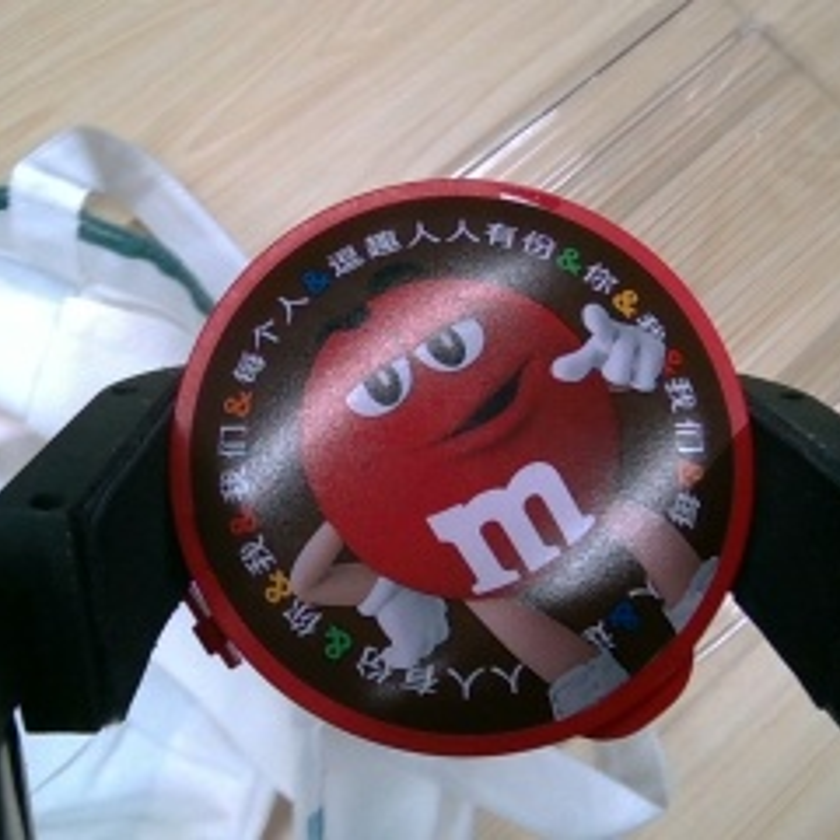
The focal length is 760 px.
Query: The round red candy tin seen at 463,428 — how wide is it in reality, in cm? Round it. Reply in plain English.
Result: Measured across, the round red candy tin seen at 463,428 comes to 6 centimetres.
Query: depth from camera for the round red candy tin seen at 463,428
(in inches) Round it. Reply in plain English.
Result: The round red candy tin seen at 463,428 sits 3 inches from the camera.
